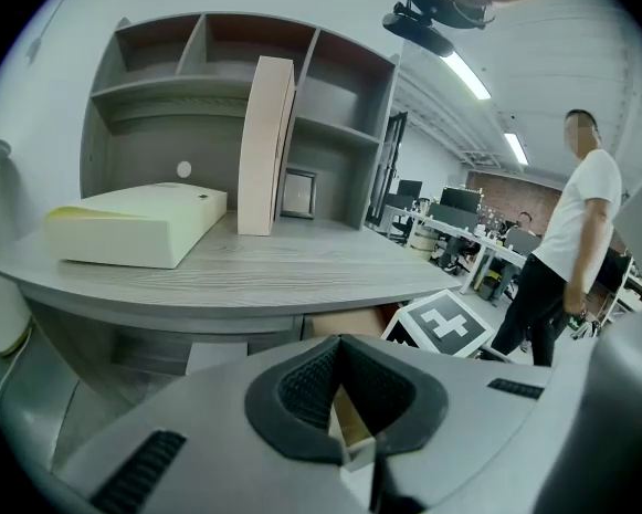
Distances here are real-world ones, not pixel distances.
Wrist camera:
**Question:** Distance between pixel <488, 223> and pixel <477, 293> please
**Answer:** 1.0 meters.

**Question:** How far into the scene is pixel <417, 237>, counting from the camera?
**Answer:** 2.5 meters.

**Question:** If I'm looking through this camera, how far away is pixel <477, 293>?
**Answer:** 1.7 meters.

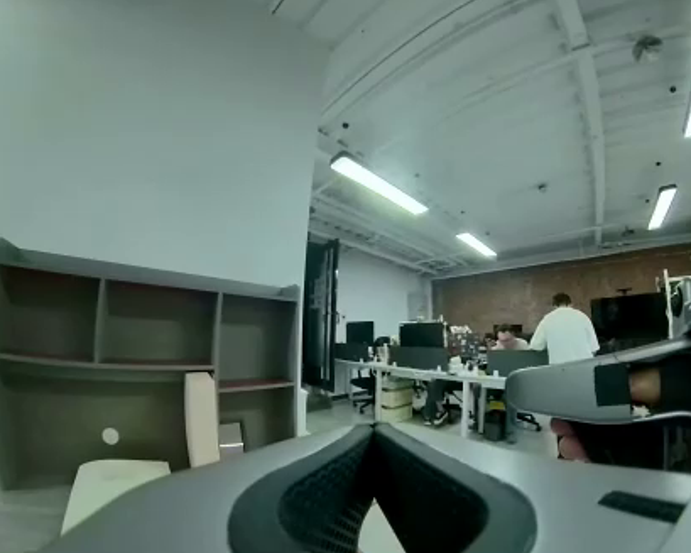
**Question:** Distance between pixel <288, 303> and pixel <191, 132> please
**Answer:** 0.7 meters.

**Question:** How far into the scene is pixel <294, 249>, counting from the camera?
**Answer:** 1.0 meters.

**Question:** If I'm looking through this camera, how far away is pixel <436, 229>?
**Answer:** 3.9 meters.

